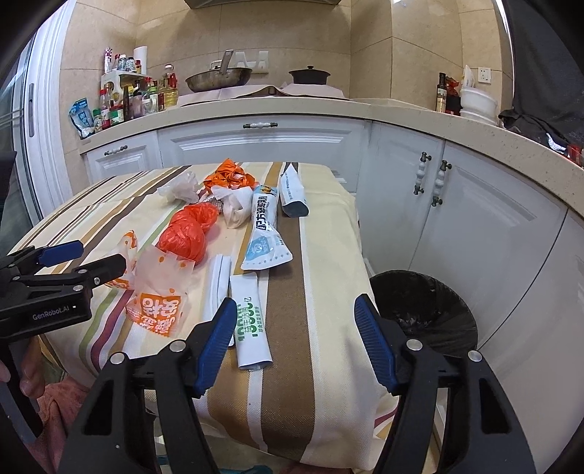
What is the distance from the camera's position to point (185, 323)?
0.142 m

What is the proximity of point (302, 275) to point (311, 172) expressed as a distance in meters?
0.314

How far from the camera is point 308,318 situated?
0.497 ft

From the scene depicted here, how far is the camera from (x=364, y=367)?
118 millimetres

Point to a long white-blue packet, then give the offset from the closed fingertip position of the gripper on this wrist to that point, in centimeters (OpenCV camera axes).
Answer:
[266,226], offset (-2.7, -5.4, 7.9)

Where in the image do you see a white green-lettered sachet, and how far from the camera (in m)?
[250, 321], 0.138 m

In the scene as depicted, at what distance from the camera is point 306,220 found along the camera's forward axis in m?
0.269

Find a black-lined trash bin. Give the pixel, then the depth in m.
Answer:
[423, 310], 0.443 m

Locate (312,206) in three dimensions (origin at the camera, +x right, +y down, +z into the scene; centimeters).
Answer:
(2.4, -5.2, 29.9)

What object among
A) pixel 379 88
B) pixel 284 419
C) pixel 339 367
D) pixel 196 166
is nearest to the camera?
pixel 284 419

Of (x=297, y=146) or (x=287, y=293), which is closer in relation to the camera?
(x=287, y=293)

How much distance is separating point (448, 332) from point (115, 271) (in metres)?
0.530

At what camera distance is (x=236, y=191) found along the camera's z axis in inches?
9.90

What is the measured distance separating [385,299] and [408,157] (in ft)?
1.323

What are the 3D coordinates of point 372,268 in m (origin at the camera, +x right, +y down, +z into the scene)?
(0.315, 0.092, 0.866)

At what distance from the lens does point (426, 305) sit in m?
0.438

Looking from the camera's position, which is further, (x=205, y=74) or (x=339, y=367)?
(x=205, y=74)

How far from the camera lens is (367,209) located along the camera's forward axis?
87.5 centimetres

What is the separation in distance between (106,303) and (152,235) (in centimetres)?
11.6

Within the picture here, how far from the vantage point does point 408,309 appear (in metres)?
0.464
